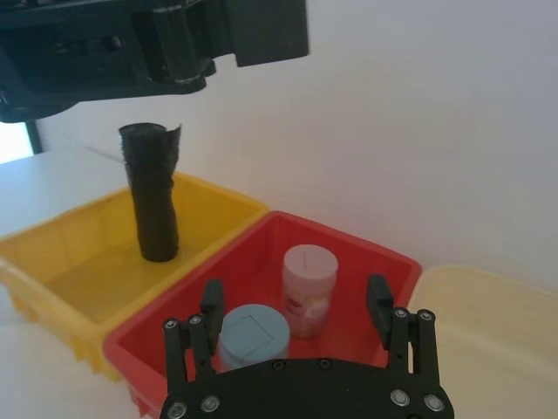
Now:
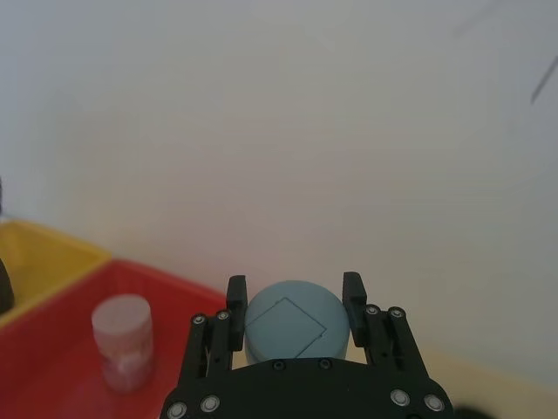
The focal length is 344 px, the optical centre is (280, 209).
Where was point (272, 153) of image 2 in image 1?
[433, 79]
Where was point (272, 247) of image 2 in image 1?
[414, 184]
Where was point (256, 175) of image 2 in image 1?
[409, 105]
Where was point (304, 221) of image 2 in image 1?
[460, 155]
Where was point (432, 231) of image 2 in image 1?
out of view
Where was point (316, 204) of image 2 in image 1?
[479, 136]
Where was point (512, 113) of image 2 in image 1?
out of view
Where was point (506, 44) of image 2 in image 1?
out of view
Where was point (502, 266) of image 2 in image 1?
out of view
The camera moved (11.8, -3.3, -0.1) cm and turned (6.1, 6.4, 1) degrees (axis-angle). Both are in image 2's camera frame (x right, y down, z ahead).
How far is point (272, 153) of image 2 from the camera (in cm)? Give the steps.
In image 1: (433, 79)
Lens distortion: small
Corrected for the turn = (433, 79) rotated by (-6.1, -6.4, -1) degrees = (383, 122)
Shift in x = 383 - 272 = 111 px
Pixels from centre = 383 - 280 = 103 px
Depth = (focal length · move right - pixels from centre · move ahead) / shift = (344 · 11.8 - 103 · (-0.1)) / 111 = (4059.2 - (-10.3)) / 111 = 4069.5 / 111 = 36.7 cm
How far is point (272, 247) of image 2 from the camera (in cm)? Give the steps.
In image 1: (414, 184)
Lens distortion: small
Corrected for the turn = (414, 184) rotated by (-6.1, -6.4, -1) degrees = (371, 219)
Shift in x = 371 - 272 = 99 px
Pixels from centre = 371 - 280 = 91 px
Depth = (focal length · move right - pixels from centre · move ahead) / shift = (344 · 11.8 - 91 · (-0.1)) / 99 = (4059.2 - (-9.1)) / 99 = 4068.3 / 99 = 41.1 cm
